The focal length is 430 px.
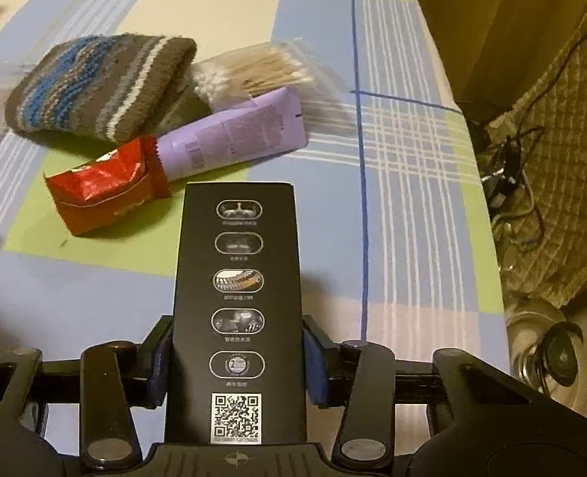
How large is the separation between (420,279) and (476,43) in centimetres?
72.3

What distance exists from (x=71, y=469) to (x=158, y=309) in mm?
176

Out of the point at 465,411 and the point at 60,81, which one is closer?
the point at 465,411

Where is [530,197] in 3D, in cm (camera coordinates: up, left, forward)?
(7.1, -45.4, 73.0)

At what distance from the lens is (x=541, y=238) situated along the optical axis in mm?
689

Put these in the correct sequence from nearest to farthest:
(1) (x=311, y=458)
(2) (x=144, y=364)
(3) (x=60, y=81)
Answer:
(1) (x=311, y=458) < (2) (x=144, y=364) < (3) (x=60, y=81)

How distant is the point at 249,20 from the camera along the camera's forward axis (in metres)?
0.368

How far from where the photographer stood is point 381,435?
64 millimetres

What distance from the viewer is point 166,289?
231 mm

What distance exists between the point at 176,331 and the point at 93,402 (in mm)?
55

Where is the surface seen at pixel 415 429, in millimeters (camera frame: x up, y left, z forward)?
(-93, -62, 191)

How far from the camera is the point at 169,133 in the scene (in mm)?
251

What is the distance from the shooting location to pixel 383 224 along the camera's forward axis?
271 mm

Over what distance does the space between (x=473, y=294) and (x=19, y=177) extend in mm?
314

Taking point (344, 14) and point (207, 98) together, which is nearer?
point (207, 98)

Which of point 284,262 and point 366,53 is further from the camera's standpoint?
point 366,53

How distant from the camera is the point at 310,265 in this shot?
0.248m

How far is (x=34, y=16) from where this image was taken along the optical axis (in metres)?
0.356

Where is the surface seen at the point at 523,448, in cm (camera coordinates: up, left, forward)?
(-3.3, -3.7, 5.6)

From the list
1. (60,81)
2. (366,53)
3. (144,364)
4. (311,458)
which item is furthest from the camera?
(366,53)

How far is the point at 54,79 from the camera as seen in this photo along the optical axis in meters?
0.252

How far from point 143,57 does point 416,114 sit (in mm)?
210

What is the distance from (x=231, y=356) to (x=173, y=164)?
16.2cm
